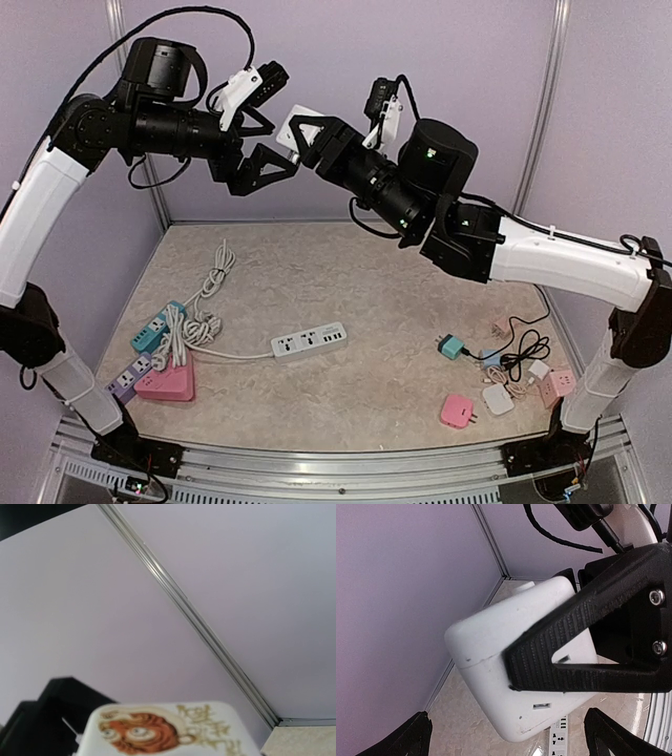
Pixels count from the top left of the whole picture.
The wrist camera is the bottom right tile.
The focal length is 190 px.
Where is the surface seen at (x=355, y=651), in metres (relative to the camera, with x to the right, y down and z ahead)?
(-0.418, 0.060, 0.404)

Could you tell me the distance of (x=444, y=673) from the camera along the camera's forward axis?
71.1 centimetres

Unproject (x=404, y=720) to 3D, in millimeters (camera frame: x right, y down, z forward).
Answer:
(-370, 336, 570)

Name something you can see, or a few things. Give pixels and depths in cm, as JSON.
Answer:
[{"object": "plug", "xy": [485, 685], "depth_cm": 6.2}]

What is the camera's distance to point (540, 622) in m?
0.06

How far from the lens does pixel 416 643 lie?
0.59m

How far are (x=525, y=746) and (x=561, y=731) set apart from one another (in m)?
0.12

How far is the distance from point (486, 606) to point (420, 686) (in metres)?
0.46

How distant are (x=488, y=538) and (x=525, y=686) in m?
0.89

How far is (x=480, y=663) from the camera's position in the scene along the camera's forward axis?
0.06m

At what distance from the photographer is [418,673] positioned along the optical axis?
615mm

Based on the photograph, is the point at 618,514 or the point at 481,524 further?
the point at 481,524

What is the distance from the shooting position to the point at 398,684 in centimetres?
54.4

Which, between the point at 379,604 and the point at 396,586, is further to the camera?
the point at 396,586

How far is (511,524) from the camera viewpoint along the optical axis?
72.7 cm

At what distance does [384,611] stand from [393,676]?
0.707 feet

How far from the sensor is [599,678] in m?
0.06

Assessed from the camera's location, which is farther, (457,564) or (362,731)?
(457,564)
